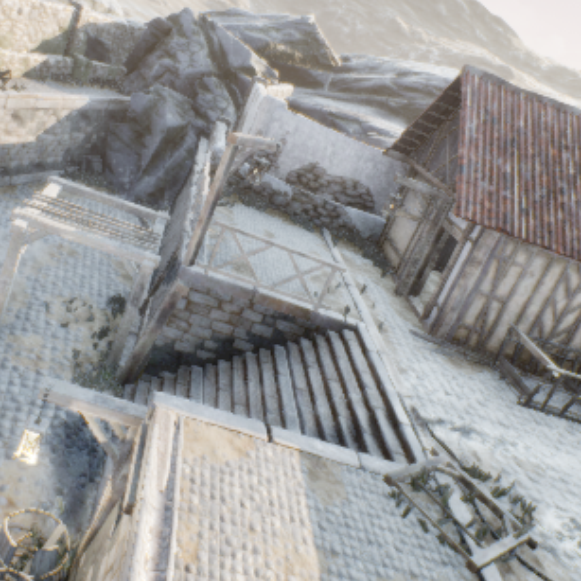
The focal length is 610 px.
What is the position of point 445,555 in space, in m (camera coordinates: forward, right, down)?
(8.35, 1.87, 3.19)

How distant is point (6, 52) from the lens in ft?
68.2

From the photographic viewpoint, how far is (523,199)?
45.9 ft

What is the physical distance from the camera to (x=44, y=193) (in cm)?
1351

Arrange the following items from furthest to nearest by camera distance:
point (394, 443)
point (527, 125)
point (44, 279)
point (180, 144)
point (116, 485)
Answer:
point (180, 144)
point (44, 279)
point (527, 125)
point (394, 443)
point (116, 485)

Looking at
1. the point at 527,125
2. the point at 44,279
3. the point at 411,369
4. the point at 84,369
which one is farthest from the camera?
the point at 44,279

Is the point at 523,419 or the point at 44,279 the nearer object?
the point at 523,419

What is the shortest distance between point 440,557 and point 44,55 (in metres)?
22.8

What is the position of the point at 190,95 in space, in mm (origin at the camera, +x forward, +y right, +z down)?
(25846, -4526, -8797)

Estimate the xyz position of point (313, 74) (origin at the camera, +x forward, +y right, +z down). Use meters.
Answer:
(31.90, 1.21, -11.90)

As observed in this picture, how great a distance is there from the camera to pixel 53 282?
1644 cm

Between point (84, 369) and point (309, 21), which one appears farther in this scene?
point (309, 21)

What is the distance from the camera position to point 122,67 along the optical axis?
2819cm

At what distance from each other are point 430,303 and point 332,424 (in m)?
5.14

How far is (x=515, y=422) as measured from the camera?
494 inches

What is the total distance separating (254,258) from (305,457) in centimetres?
671

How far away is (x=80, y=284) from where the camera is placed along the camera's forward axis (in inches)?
667

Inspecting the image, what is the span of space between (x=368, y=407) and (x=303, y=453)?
8.88ft

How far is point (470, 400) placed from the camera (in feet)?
41.4

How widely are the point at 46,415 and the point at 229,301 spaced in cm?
428

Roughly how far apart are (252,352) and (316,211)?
275 inches

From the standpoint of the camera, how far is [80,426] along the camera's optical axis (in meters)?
12.3

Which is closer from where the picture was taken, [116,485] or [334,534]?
[334,534]
